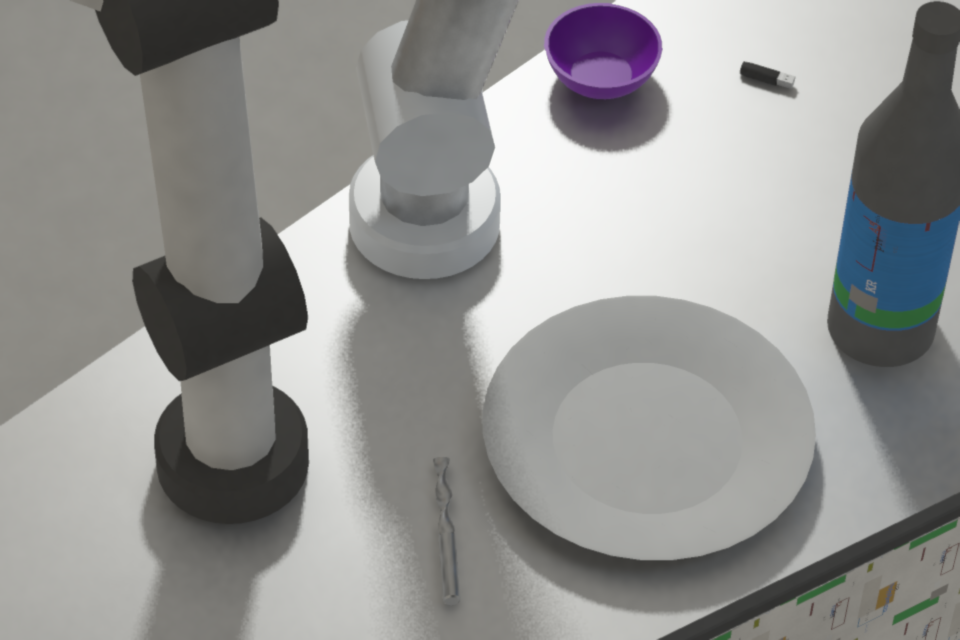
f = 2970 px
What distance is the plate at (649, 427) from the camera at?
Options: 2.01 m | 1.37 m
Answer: 2.01 m
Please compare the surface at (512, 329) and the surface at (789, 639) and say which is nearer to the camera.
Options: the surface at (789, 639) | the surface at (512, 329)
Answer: the surface at (789, 639)
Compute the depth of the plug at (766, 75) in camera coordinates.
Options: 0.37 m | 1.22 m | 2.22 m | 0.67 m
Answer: 2.22 m
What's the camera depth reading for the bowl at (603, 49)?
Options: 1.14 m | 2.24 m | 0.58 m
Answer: 2.24 m
